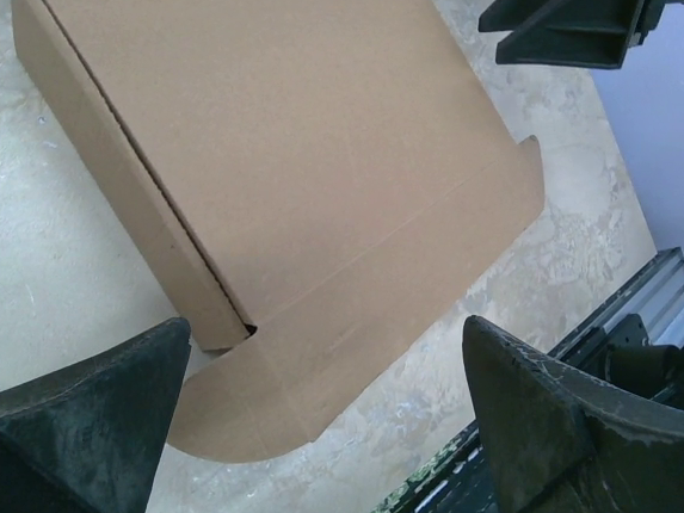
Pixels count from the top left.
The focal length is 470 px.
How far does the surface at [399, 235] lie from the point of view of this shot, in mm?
264 mm.
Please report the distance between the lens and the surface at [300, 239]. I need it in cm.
22.8 cm.
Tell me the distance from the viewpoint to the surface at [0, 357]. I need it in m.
0.210 m.
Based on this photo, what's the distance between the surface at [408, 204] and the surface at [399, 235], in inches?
0.9 in.
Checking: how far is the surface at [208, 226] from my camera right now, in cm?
20.5 cm.
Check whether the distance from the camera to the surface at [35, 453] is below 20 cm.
Yes.
